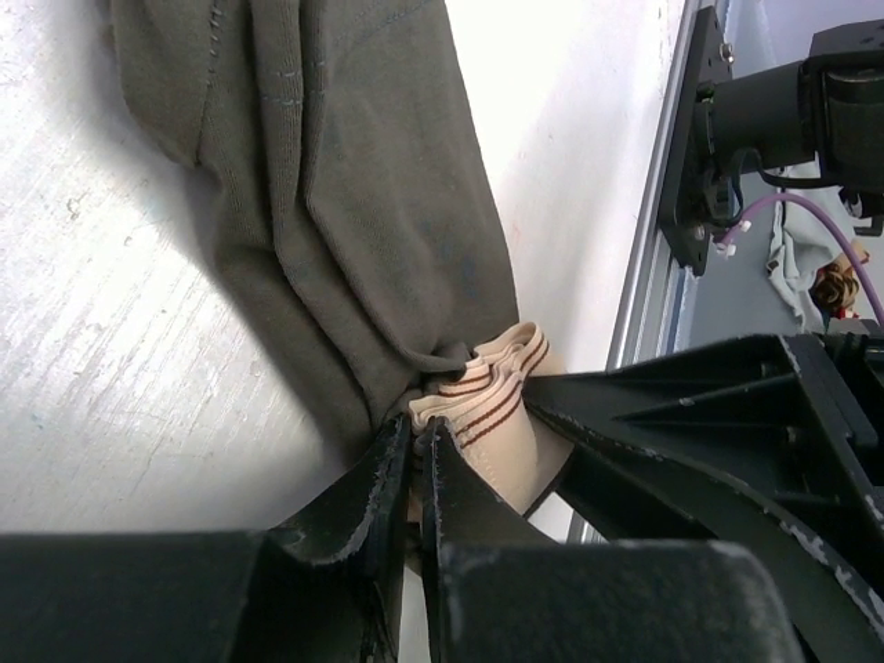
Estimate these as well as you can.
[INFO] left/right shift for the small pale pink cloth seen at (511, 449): 1 in to the right
